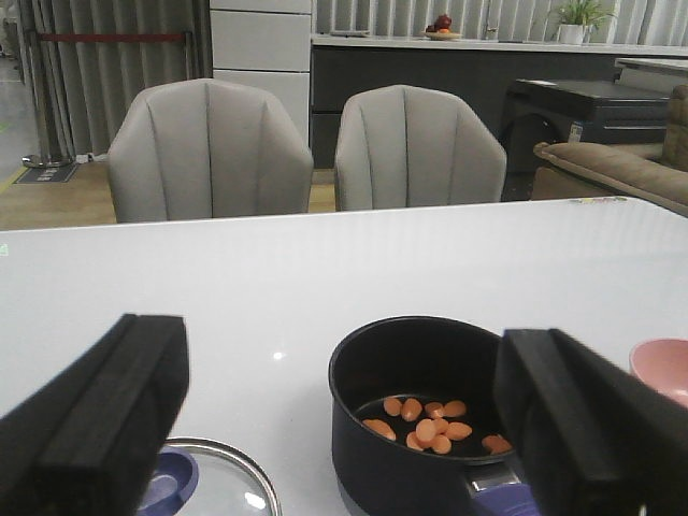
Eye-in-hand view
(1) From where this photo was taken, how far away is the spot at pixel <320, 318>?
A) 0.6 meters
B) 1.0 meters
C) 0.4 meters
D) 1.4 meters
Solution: A)
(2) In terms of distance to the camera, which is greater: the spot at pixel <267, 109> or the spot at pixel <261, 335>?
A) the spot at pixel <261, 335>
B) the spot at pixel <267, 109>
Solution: B)
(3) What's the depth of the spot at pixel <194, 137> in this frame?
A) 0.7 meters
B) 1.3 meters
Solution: B)
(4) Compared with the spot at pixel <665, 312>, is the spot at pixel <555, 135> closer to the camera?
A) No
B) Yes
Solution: A)
